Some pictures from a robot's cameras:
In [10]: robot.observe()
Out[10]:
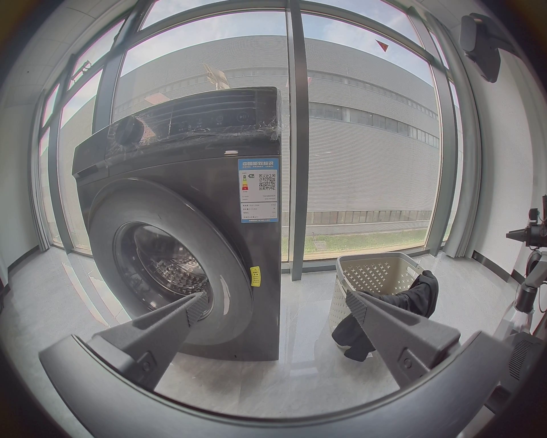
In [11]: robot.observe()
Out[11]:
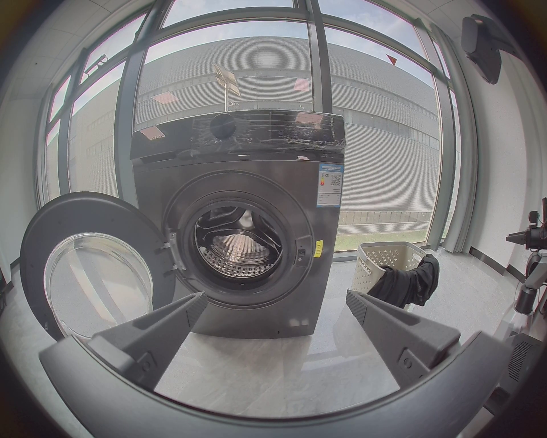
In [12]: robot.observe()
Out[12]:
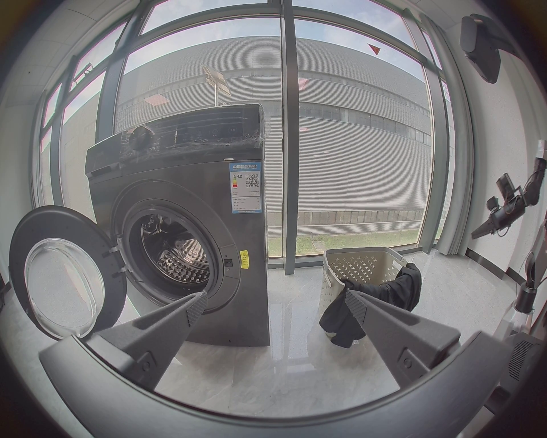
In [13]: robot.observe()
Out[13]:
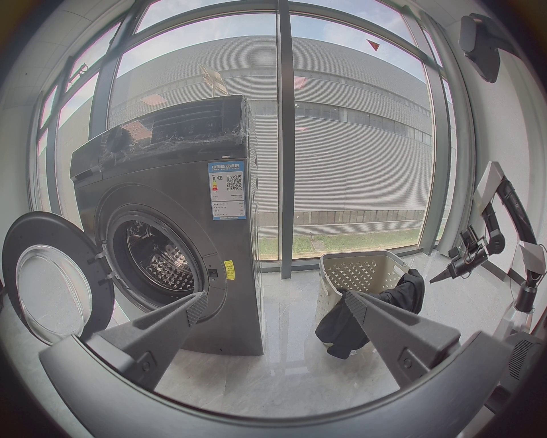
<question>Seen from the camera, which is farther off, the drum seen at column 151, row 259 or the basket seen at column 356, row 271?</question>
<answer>basket</answer>
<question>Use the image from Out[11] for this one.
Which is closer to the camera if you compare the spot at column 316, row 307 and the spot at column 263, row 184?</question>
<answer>spot at column 263, row 184</answer>
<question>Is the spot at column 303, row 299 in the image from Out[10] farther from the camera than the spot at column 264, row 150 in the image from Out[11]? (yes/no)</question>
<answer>yes</answer>
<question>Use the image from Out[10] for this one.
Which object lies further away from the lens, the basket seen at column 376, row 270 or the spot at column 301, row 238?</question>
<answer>spot at column 301, row 238</answer>
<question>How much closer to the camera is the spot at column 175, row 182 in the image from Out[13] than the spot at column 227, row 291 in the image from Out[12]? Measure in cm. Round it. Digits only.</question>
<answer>15</answer>
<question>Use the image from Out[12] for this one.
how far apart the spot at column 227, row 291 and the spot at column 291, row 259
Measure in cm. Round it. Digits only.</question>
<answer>63</answer>
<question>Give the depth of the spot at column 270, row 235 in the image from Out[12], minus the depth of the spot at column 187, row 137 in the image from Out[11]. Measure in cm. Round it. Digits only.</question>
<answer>77</answer>
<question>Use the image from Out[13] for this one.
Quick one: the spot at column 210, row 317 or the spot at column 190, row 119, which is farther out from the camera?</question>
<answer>spot at column 210, row 317</answer>
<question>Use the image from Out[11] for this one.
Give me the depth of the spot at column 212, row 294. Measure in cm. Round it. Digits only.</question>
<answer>45</answer>
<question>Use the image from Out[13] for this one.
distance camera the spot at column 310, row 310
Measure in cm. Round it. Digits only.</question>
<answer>71</answer>
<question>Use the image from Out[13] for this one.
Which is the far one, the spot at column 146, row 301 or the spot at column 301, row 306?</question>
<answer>spot at column 301, row 306</answer>
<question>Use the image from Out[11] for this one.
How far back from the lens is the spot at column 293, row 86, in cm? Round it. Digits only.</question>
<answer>78</answer>
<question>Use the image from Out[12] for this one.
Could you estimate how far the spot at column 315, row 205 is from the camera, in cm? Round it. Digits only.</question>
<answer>102</answer>
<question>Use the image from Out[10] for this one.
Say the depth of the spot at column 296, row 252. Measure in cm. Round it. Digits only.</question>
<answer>87</answer>
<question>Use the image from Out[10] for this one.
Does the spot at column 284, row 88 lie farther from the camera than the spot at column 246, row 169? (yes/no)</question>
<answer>yes</answer>
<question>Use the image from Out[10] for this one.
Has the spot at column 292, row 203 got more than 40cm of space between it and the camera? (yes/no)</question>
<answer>yes</answer>
